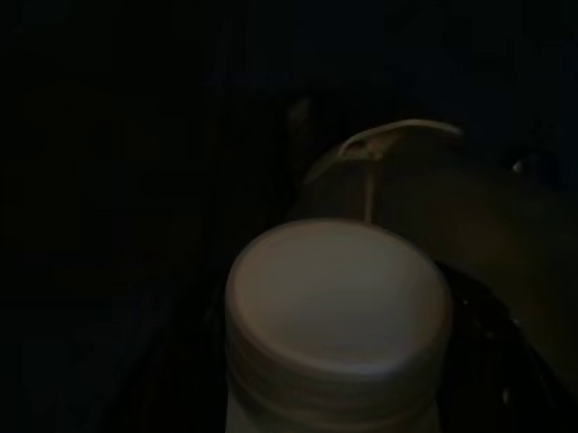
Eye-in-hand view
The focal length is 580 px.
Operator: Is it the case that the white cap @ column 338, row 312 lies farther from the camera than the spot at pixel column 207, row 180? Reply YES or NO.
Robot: NO
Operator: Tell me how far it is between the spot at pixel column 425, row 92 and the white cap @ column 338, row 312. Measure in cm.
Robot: About 51.7 centimeters apart.
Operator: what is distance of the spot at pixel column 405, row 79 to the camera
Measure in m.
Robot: Approximately 0.561 meters.
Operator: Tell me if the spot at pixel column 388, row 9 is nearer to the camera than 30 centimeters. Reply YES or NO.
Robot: NO
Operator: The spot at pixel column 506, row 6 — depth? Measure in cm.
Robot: About 56.7 centimeters from the camera.
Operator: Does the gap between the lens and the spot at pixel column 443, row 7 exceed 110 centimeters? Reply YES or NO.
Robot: NO
